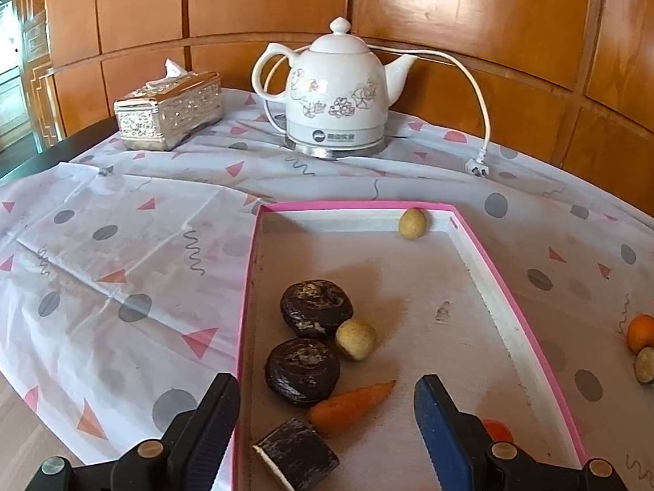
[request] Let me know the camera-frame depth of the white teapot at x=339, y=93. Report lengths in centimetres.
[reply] 39.7 cm.
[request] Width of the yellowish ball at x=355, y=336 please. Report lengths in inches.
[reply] It measures about 1.0 in.
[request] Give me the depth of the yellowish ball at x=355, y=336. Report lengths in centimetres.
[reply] Roughly 20.9 cm from the viewpoint.
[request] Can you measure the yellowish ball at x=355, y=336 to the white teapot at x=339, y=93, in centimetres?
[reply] Roughly 33.2 cm.
